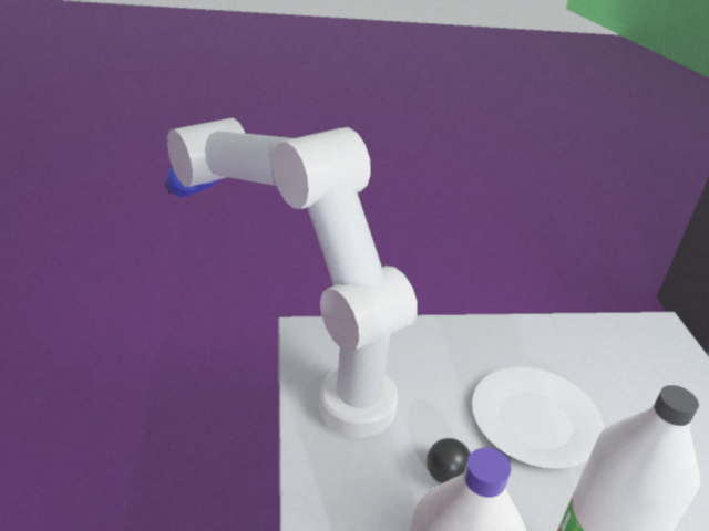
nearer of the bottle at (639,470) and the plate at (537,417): bottle
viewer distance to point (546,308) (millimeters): 2094
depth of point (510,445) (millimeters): 838
